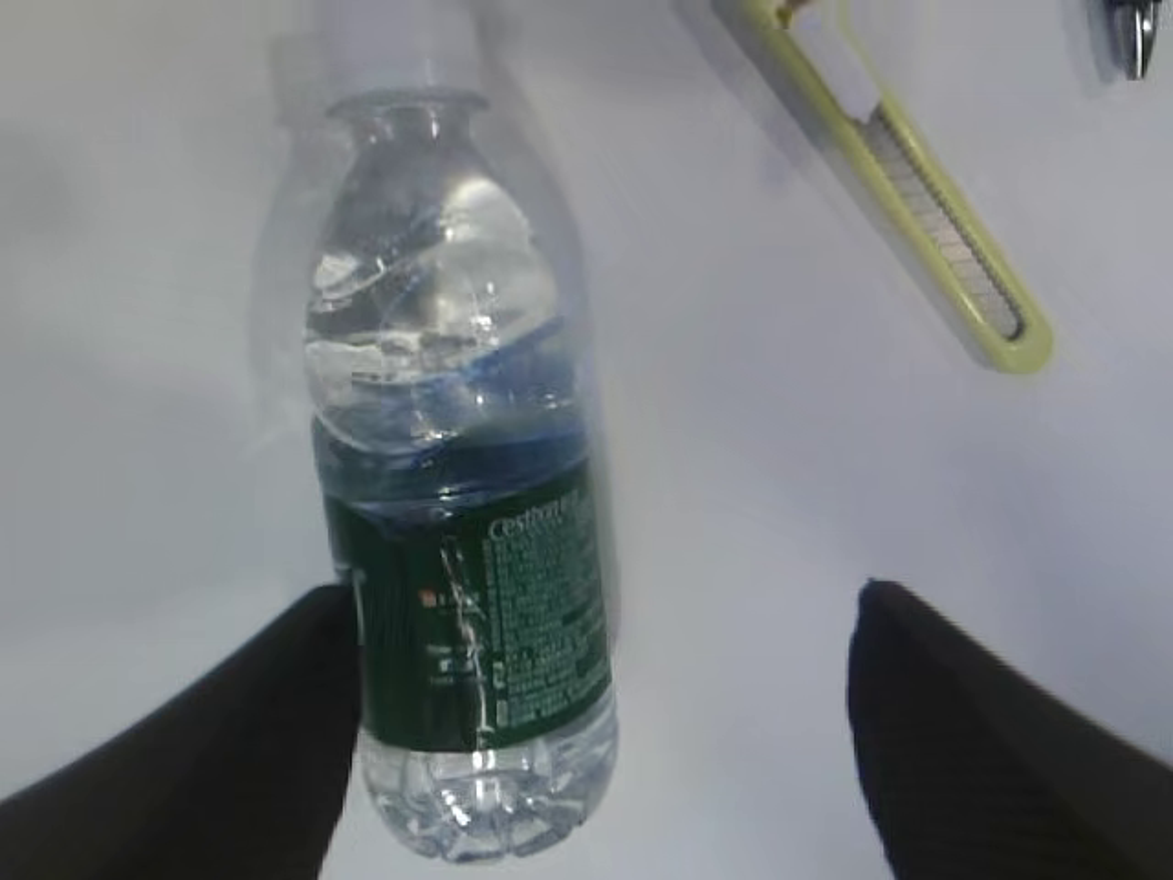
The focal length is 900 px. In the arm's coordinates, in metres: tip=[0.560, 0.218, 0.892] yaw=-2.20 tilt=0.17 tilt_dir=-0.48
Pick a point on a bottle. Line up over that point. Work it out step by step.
Bottle: at (446, 371)
Where the gripper would land: (610, 443)
Error right in the picture ≈ -0.033 m
Error up in the picture ≈ 0.027 m
Picture right, in the arm's axes = (cos(yaw), sin(yaw)) = (cos(-2.20), sin(-2.20)) = (-0.589, -0.808)
Picture up, in the arm's axes = (-sin(yaw), cos(yaw)) = (0.808, -0.589)
Move = error right × picture right + error up × picture up = -0.033 × (-0.589, -0.808) + 0.027 × (0.808, -0.589) = (0.041, 0.011) m
Goal = tip + move = (0.560, 0.218) + (0.041, 0.011) = (0.601, 0.229) m
Distance to move = √(0.041² + 0.011²) = 0.042 m
Lined up already (within 0.02 m)? 0.042 ≥ 0.02, so no
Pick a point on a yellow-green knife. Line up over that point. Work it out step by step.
Yellow-green knife: at (803, 35)
Where the gripper would land: (610, 443)
Error right in the picture ≈ 0.042 m
Error up in the picture ≈ 0.097 m
Picture right, in the arm's axes = (cos(yaw), sin(yaw)) = (cos(-2.20), sin(-2.20)) = (-0.589, -0.808)
Picture up, in the arm's axes = (-sin(yaw), cos(yaw)) = (0.808, -0.589)
Move = error right × picture right + error up × picture up = 0.042 × (-0.589, -0.808) + 0.097 × (0.808, -0.589) = (0.054, -0.091) m
Goal = tip + move = (0.560, 0.218) + (0.054, -0.091) = (0.614, 0.127) m
Distance to move = √(0.054² + (-0.091)²) = 0.106 m
Lined up already (within 0.02 m)? 0.106 ≥ 0.02, so no
